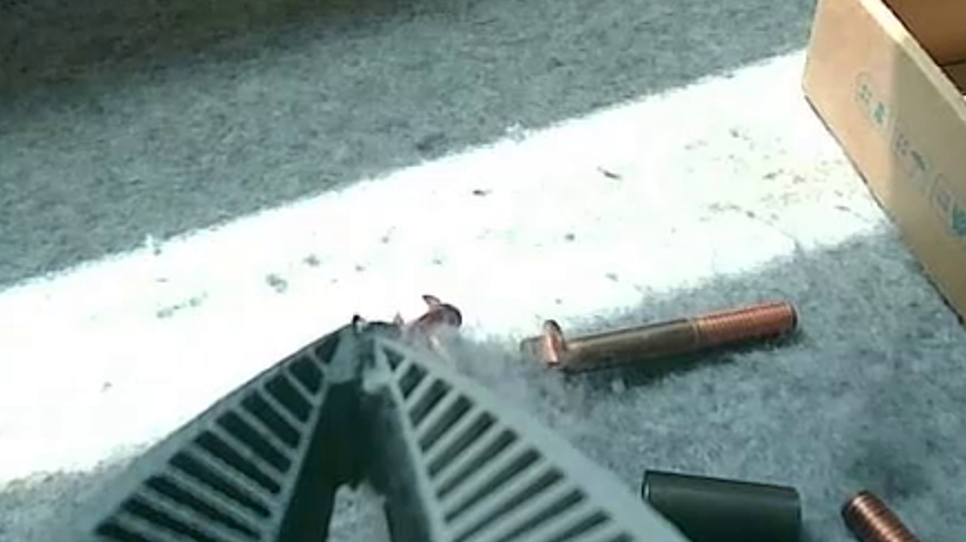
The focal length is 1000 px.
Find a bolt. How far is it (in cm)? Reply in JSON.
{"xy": [665, 336], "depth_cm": 26.5}
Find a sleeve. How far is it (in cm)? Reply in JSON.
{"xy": [722, 512], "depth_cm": 22.3}
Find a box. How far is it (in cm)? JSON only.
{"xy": [956, 216], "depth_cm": 26.2}
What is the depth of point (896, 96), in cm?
28.2
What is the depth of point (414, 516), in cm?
10.4
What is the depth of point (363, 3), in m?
0.41
